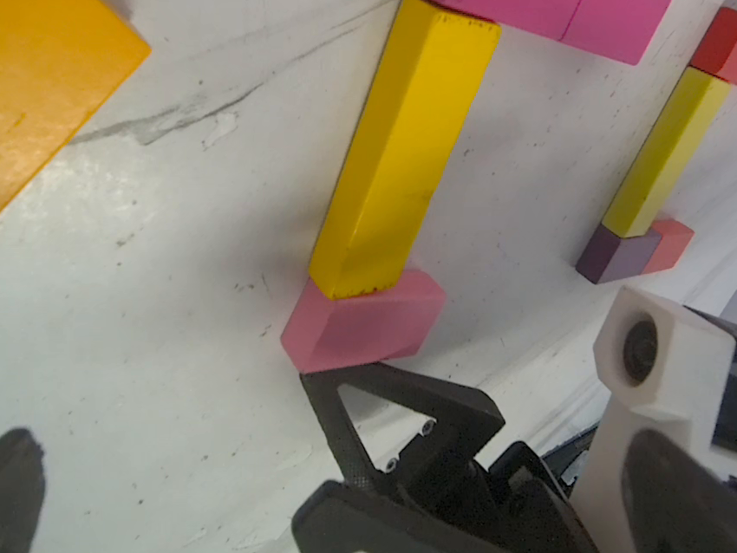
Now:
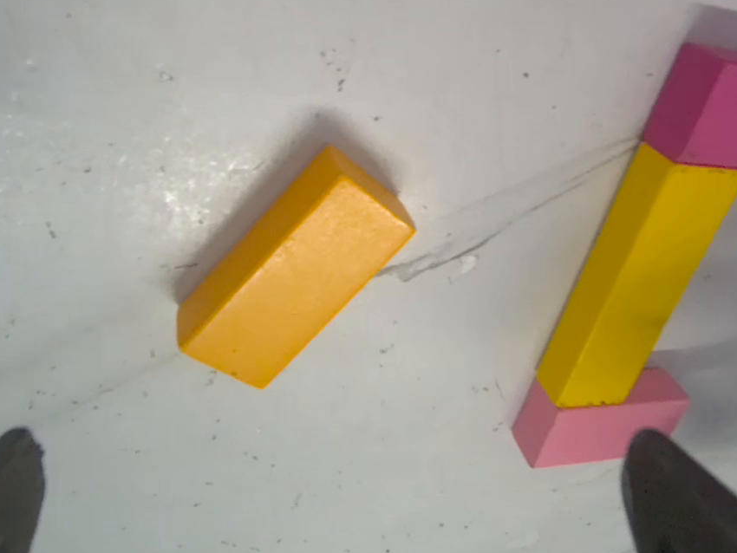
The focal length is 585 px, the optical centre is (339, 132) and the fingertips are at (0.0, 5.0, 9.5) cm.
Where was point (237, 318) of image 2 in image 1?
out of view
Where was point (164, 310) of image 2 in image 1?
out of view
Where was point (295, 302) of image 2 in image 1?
out of view
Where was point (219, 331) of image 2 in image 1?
out of view
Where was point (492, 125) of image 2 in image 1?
out of view
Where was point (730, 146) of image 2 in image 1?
out of view
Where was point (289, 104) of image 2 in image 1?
out of view
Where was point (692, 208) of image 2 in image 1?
[454, 64]
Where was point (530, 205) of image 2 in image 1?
[296, 52]
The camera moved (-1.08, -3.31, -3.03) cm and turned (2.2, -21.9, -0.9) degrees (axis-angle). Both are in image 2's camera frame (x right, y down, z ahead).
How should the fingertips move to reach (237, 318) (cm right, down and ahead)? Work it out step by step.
Same point in image 1: out of view, so can't triangulate
Depth: about 14.3 cm
Right of the camera: about -2.5 cm
Down from the camera: about 4.3 cm
From the fingertips = (right, down, depth) - fingertips = (-2.5, 4.3, 14.3) - (0.0, 5.0, 9.5) = (-2.5, -0.7, 4.8) cm
Between the fingers? no
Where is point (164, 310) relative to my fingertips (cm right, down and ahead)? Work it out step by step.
Same point in image 1: out of view, so can't triangulate
Depth: about 15.5 cm
Right of the camera: about -4.7 cm
Down from the camera: about 4.4 cm
From the fingertips = (right, down, depth) - fingertips = (-4.7, 4.4, 15.5) - (0.0, 5.0, 9.5) = (-4.7, -0.6, 6.0) cm
Between the fingers? no
